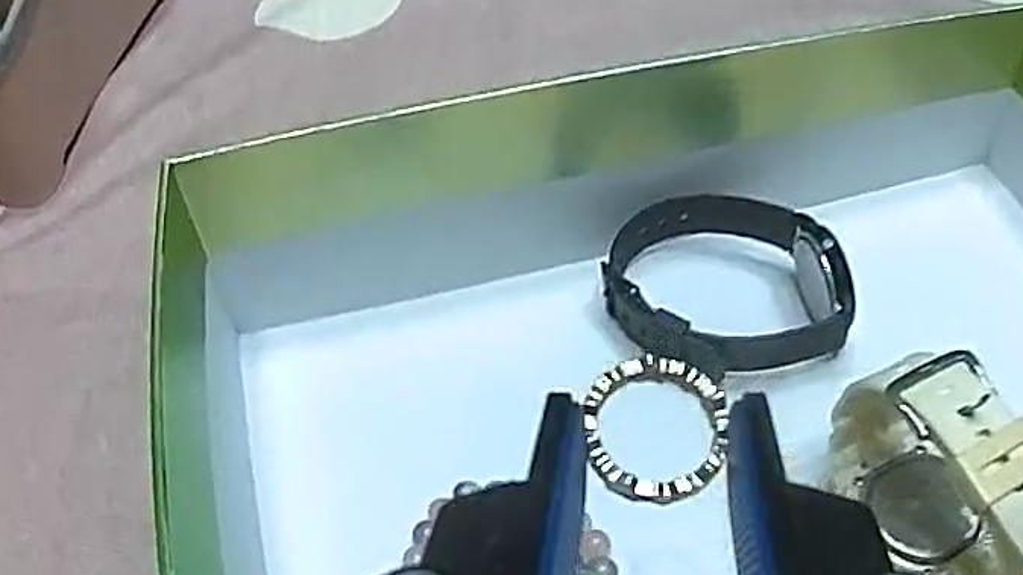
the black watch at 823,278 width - 2.8 inches
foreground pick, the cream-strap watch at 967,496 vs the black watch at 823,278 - The cream-strap watch
